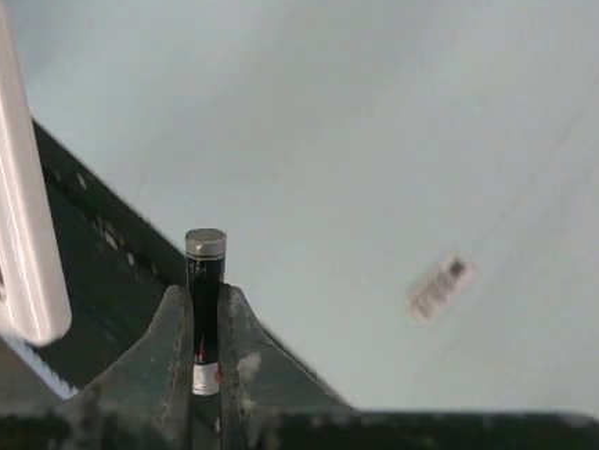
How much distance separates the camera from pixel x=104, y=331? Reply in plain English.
Somewhere near 48.2 cm.
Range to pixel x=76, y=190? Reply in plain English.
50.7 cm.
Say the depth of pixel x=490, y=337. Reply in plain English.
Depth: 46.7 cm.
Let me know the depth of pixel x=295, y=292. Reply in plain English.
Close to 48.1 cm.
